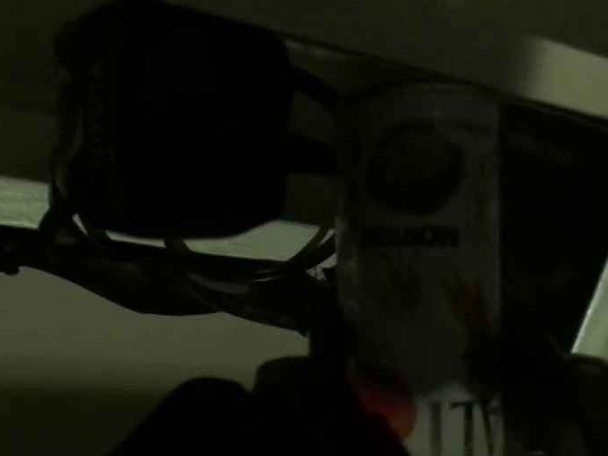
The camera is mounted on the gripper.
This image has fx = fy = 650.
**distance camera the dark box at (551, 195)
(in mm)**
Looks like 230 mm.

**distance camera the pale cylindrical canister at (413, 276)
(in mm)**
Looks like 147 mm.

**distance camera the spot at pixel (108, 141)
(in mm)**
Looks like 127 mm.

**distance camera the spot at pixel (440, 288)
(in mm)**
Looks like 146 mm.

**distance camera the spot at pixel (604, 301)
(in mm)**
Looks like 205 mm.

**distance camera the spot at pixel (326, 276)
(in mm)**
Looks like 308 mm.

